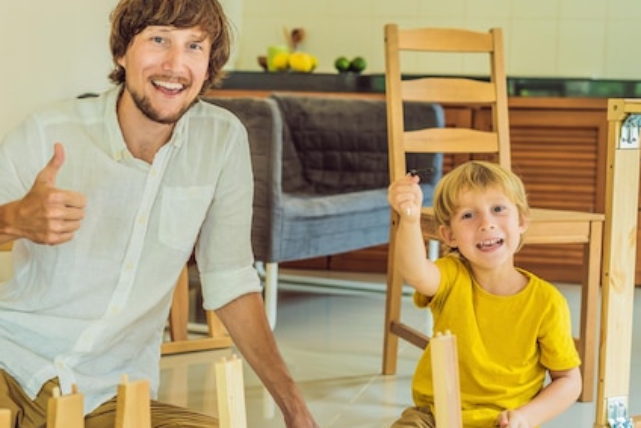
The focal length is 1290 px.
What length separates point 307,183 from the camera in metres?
4.57

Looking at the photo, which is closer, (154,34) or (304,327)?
(154,34)

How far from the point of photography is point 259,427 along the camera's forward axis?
2733 millimetres

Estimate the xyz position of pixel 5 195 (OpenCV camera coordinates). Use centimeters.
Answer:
(-52, -3, 212)

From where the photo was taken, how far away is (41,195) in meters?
1.81

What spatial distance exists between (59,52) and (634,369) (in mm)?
1948

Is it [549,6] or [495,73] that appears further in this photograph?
[549,6]

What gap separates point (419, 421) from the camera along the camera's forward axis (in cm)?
232

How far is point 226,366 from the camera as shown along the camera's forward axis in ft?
5.56

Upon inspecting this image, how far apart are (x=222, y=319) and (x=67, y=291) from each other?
0.33 m

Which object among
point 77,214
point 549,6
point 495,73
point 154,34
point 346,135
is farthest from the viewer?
point 549,6

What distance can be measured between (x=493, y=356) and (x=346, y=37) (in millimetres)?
3400

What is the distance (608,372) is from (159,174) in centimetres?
104

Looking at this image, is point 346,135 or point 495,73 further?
point 346,135

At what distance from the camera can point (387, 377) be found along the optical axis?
10.8 ft

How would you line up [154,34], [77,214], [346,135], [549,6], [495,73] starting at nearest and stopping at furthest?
1. [77,214]
2. [154,34]
3. [495,73]
4. [346,135]
5. [549,6]

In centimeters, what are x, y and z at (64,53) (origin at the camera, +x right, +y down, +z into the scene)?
(-80, -50, 402)

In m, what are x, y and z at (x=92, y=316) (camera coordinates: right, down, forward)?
(-0.39, 0.18, 2.20)

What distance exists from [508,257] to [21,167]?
873 mm

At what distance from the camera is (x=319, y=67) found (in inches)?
219

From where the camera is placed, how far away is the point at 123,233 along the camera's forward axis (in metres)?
2.22

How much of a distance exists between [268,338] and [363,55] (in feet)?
10.9

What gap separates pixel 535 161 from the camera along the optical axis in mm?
4920
